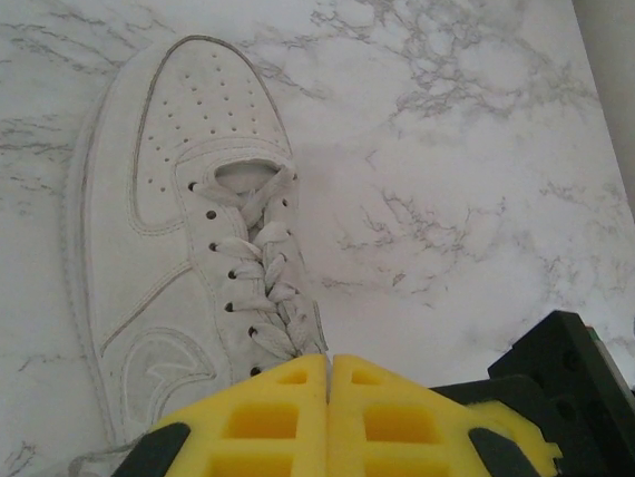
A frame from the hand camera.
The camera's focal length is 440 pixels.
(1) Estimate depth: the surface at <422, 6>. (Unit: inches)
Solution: Approximately 15.1 in
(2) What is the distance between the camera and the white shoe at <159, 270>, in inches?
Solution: Approximately 6.5 in
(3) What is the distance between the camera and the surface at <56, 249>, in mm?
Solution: Approximately 196 mm
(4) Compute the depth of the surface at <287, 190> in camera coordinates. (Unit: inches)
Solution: Approximately 7.1 in
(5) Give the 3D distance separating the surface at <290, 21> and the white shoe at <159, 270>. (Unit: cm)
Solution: Approximately 21.1 cm
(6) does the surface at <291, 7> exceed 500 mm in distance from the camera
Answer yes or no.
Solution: No
